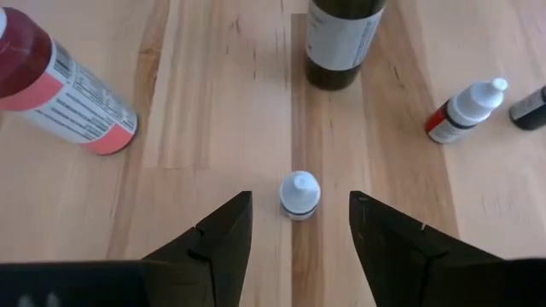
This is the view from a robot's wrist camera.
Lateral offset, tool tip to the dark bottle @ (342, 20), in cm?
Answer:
right: 1.7 centimeters
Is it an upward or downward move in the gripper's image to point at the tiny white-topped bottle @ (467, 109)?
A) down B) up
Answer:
B
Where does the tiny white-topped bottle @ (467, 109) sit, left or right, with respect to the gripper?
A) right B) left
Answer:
A
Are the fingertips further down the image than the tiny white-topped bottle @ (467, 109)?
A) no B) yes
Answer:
B
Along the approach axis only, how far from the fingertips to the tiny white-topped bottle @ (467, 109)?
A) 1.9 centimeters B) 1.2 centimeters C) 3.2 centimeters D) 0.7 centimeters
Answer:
C
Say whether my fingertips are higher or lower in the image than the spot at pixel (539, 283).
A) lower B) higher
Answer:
B
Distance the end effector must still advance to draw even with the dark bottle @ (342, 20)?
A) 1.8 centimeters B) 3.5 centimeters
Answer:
B
